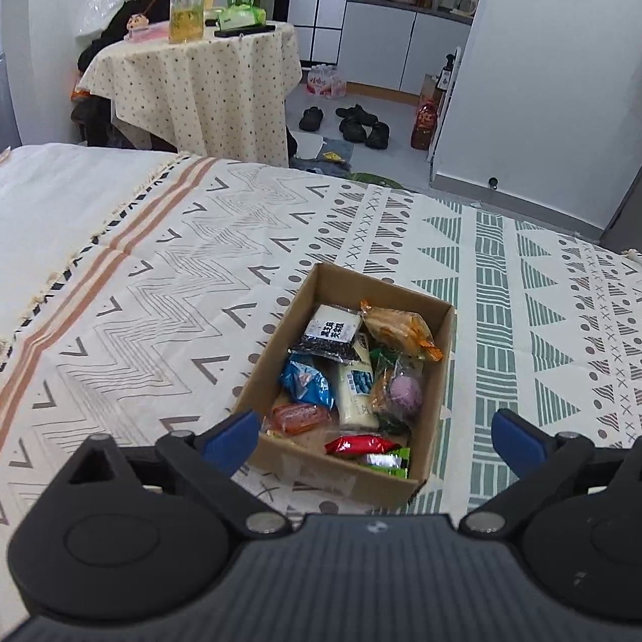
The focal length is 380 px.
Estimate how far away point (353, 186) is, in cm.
70.2
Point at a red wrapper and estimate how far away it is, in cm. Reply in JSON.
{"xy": [362, 444], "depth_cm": 32.9}
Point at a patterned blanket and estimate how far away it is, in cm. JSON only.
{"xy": [506, 310], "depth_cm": 54.5}
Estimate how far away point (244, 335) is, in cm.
43.6
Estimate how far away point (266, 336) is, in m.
0.44
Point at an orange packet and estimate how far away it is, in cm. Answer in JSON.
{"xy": [397, 328], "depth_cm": 35.2}
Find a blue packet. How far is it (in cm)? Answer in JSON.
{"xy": [307, 383], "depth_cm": 35.4}
